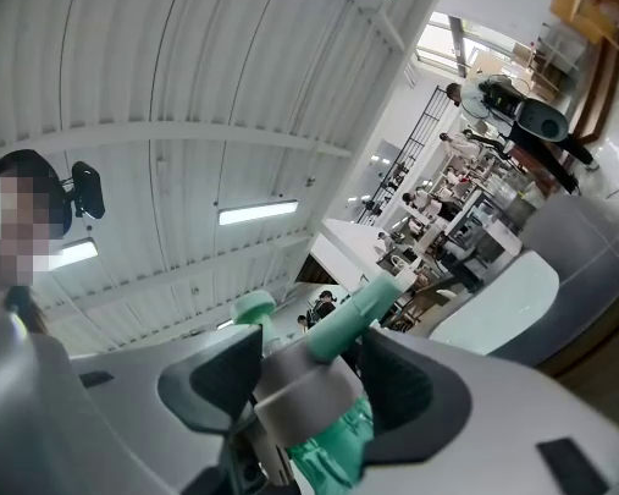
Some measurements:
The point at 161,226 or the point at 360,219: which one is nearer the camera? the point at 161,226
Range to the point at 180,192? 1.71 metres
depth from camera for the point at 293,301 5.49 metres
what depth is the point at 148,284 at 2.08 metres
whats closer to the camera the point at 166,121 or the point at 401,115 the point at 166,121
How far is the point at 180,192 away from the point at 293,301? 4.48 metres
